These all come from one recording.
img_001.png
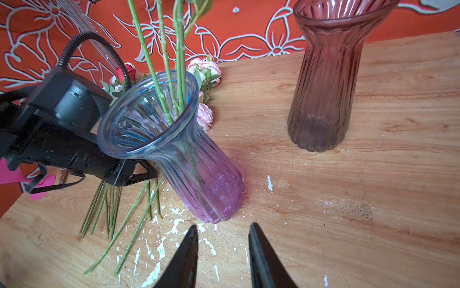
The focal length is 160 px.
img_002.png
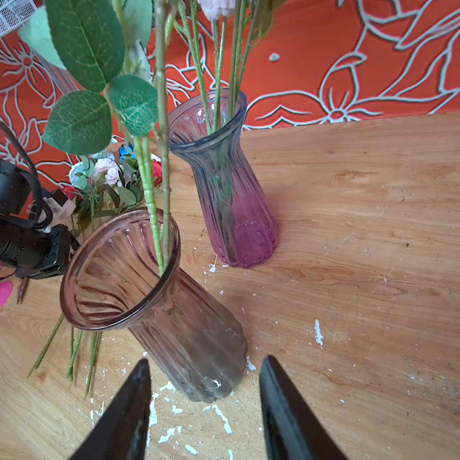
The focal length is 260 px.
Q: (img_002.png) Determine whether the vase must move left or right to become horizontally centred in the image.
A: Right.
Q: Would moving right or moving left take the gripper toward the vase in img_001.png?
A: Right.
